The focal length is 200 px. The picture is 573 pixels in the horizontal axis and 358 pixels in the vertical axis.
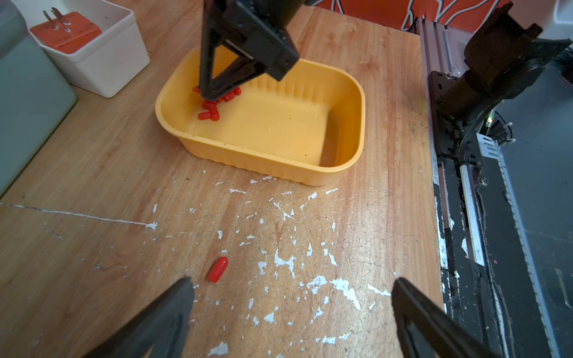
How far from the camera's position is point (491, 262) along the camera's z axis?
0.26m

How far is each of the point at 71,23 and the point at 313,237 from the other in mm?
414

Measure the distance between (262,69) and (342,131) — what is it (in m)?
0.16

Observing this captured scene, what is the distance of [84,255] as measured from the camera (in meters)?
0.21

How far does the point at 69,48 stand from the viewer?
9.90 inches

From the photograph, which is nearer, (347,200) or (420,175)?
(347,200)

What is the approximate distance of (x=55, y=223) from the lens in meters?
0.22

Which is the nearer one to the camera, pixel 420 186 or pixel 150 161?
pixel 150 161

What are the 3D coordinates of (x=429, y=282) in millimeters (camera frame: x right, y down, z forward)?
(164, 122, 238)

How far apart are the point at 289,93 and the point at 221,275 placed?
25.8 centimetres

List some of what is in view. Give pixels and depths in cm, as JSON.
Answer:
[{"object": "yellow storage box", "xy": [362, 105], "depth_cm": 26.4}]

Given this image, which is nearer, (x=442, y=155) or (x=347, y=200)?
(x=347, y=200)

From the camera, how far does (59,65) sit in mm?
253

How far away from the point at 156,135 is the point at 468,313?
17.43 inches

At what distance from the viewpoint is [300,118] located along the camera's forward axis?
32.3cm

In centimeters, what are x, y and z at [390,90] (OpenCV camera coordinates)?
(19.1, -14.8, 38.4)

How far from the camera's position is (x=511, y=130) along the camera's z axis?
370 mm

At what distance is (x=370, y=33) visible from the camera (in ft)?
1.53
